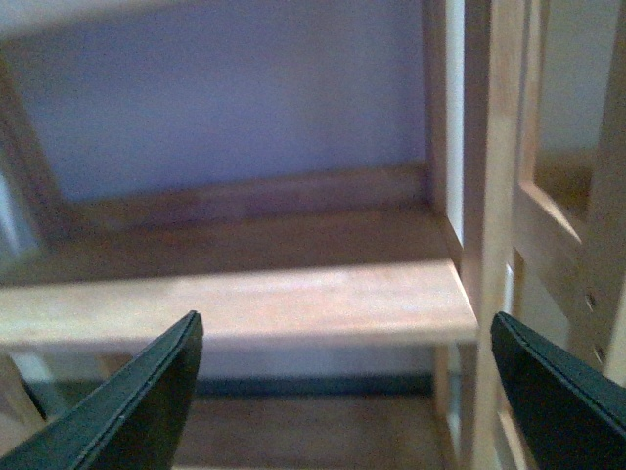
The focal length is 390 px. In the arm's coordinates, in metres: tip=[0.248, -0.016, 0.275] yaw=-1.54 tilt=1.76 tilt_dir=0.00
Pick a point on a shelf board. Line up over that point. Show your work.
Shelf board: pixel (245, 305)
Spot straight below the gripper: below the picture
Offset right in the picture ~ -0.101 m
Offset up in the picture ~ 0.272 m
Picture right, in the arm's axes = (cos(yaw), sin(yaw)) = (cos(-1.54), sin(-1.54)) = (0.031, -1.000)
Picture up, in the arm's axes = (-sin(yaw), cos(yaw)) = (1.000, 0.031)
Move = offset right * picture right + offset up * picture up = -0.101 * (0.031, -1.000) + 0.272 * (1.000, 0.031) = (0.269, 0.109) m
Target = tip + move = (0.248, -0.016) + (0.269, 0.109) = (0.517, 0.093) m
Distance to move = sqrt(0.269**2 + 0.109**2) = 0.290 m
Lined up before moving (within 0.02 m)? 0.290 >= 0.02, so no
